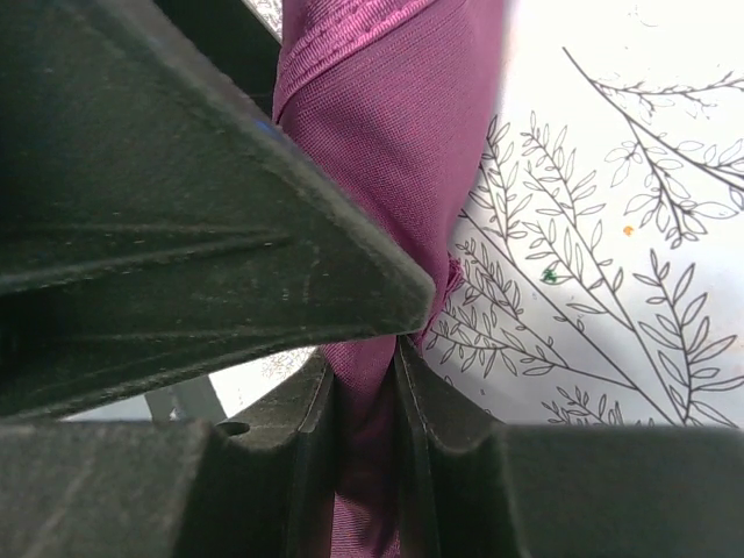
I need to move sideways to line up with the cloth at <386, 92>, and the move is 0.004 meters to the right.
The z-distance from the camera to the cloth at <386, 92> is 0.091 meters.
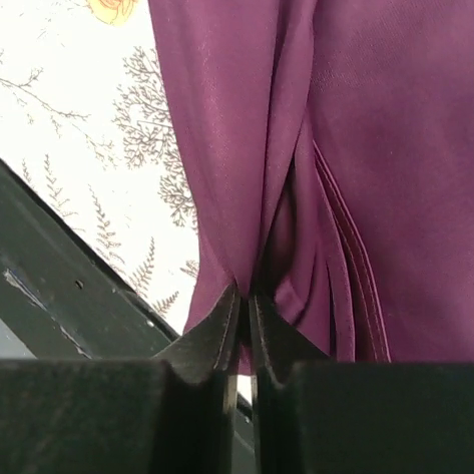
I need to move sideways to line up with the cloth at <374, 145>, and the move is 0.040 meters to the right.
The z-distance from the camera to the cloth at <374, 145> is 0.122 meters.
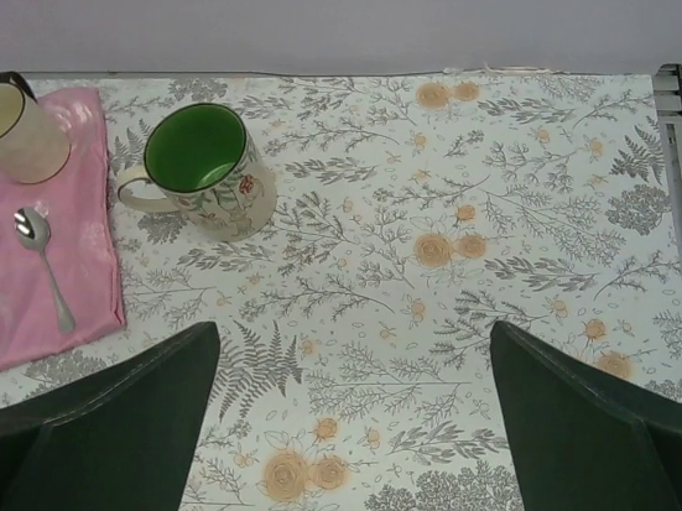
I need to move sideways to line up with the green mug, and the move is 0.164 meters to the left.
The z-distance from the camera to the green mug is 0.517 meters.
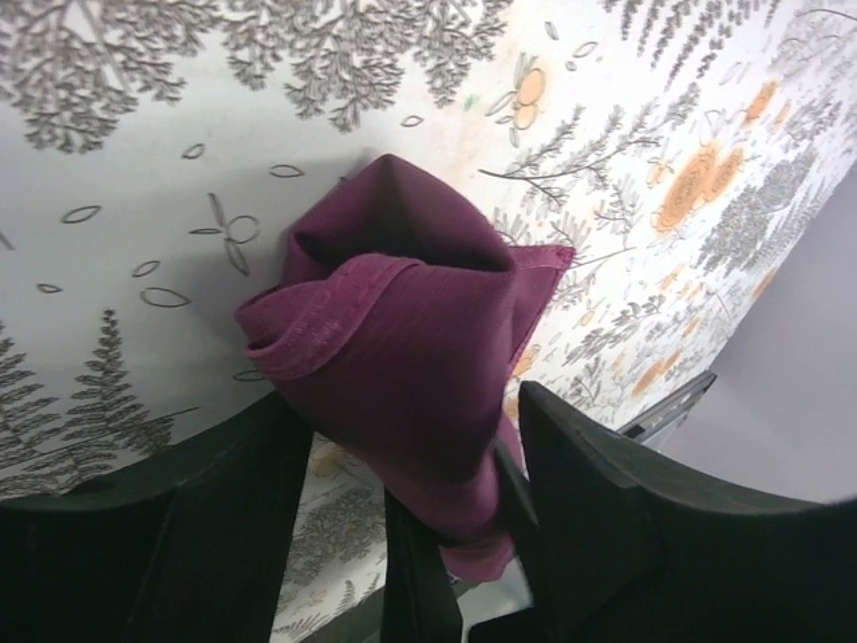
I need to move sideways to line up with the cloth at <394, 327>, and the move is 0.003 meters to the left.
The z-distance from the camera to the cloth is 0.102 meters.
